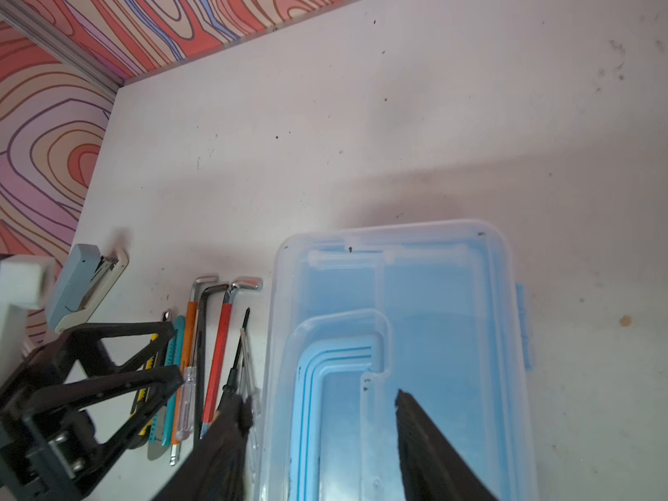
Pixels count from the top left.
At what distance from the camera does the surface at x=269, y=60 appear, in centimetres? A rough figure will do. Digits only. 43
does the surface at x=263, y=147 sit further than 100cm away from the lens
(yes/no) no
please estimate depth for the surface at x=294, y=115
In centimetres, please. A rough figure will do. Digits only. 39
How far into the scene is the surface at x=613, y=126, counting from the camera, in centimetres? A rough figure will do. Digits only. 25
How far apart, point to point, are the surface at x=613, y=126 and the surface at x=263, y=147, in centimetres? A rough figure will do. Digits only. 37
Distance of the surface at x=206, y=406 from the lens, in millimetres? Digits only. 323
